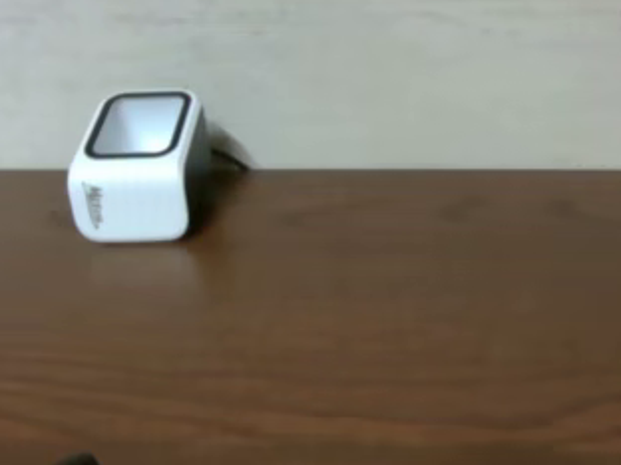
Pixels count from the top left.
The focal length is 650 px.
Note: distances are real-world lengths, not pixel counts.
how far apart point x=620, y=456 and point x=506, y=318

12.3 centimeters

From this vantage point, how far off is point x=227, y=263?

49.6 centimeters

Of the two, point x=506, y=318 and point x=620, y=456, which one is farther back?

Point x=506, y=318

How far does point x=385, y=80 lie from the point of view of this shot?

56.4 centimeters

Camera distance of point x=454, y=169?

60.2 centimeters

